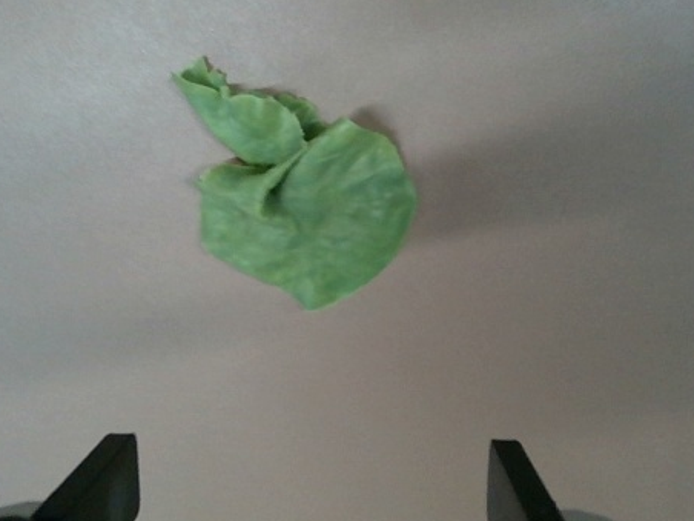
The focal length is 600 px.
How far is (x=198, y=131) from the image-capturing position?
11.10 inches

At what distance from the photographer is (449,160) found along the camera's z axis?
11.13 inches

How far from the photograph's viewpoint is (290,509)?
1.200ft

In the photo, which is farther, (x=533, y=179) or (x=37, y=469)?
(x=37, y=469)

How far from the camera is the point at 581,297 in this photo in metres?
0.307

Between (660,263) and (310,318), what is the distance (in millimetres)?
182

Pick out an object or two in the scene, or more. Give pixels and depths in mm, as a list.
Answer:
- lettuce (304, 199): 287 mm

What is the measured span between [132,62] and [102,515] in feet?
0.680

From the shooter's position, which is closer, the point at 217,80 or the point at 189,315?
the point at 217,80

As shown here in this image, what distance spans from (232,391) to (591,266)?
0.669ft

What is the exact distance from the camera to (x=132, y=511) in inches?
5.94

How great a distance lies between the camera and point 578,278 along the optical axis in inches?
11.92

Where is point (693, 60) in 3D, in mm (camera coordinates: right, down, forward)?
(156, -90, 262)

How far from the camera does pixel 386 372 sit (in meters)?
0.328

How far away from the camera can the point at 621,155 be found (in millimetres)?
279

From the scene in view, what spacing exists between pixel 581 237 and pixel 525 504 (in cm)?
20.2

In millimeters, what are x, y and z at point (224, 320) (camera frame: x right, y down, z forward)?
(-65, 32, 319)

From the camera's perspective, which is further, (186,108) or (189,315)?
(189,315)
